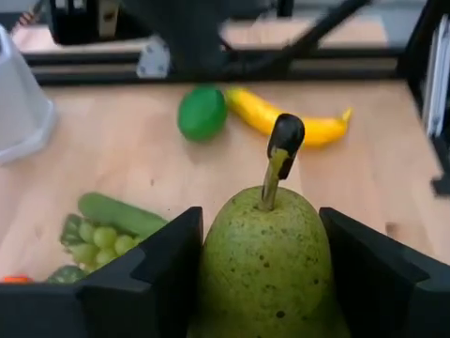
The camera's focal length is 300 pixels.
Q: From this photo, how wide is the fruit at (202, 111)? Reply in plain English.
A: Best guess: 6.5 centimetres.
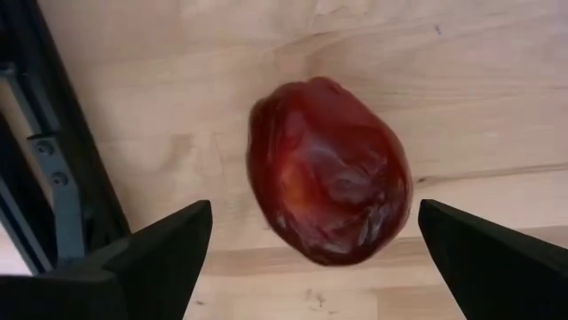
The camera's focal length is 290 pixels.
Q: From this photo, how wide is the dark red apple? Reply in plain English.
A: Best guess: 6.3 centimetres.
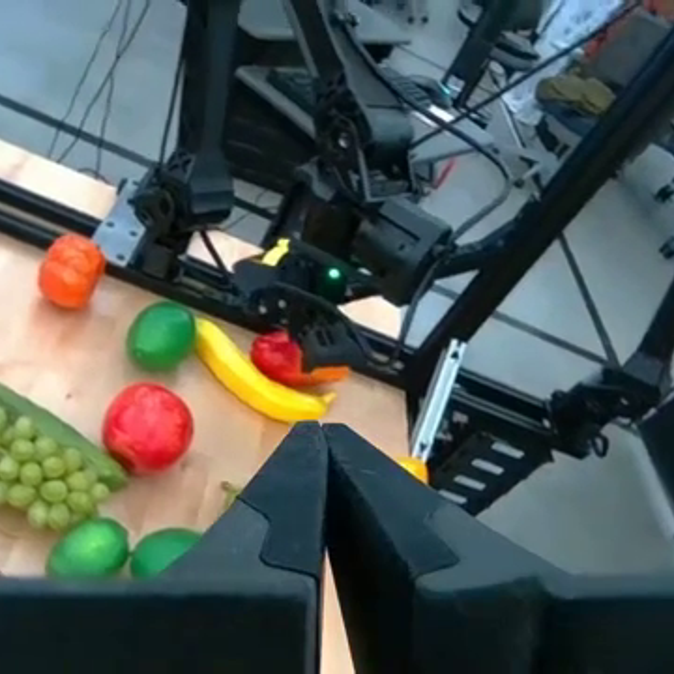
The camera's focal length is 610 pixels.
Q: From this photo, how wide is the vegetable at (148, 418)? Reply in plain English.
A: Best guess: 8.0 centimetres.
